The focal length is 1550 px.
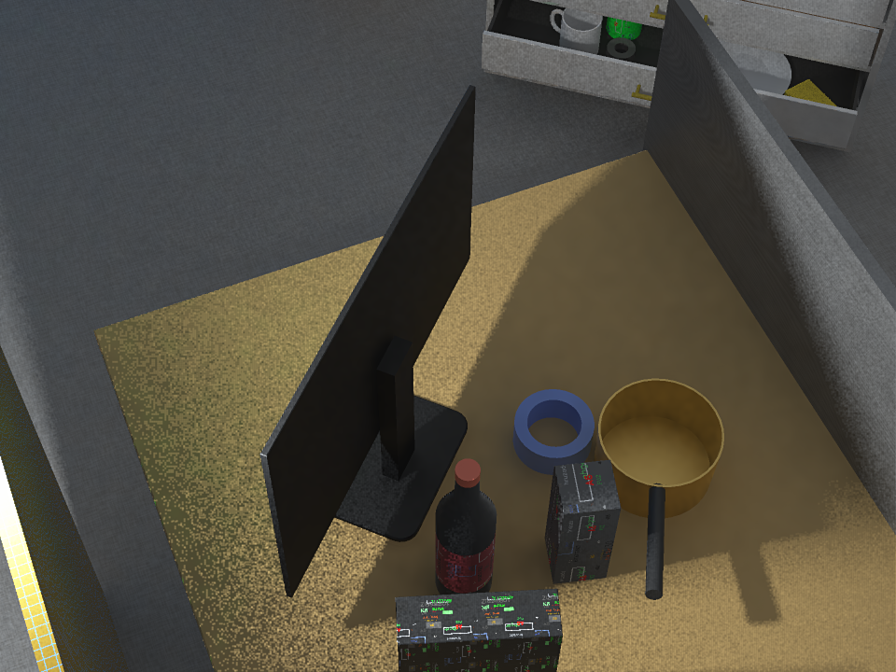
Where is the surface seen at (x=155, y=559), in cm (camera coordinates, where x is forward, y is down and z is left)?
(299.5, 43.2, 56.6)

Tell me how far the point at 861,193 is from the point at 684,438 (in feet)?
5.033

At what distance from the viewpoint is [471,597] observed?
5.807ft

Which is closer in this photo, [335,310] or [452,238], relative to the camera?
[452,238]

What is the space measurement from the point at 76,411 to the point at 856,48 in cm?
181.5

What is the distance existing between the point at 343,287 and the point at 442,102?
1419mm

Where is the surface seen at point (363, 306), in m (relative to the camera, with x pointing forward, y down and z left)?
(1.778, -0.034, 0.097)

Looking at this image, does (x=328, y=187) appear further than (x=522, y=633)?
Yes

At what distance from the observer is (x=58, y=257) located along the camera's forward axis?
11.157ft

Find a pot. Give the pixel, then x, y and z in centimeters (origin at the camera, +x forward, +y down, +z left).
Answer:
[661,452], at (217.7, 16.3, -30.0)

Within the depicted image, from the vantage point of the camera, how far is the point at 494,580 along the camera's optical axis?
6.790 ft

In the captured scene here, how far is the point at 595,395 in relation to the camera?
2234 millimetres

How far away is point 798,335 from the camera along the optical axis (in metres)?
2.194

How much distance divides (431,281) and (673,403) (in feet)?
1.306

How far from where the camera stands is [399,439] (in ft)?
6.760

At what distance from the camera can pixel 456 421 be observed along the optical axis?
2.196 metres

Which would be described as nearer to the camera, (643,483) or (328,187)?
(643,483)

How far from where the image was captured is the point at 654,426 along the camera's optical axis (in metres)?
2.201

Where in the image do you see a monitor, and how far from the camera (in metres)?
(378, 378), 1.938 metres
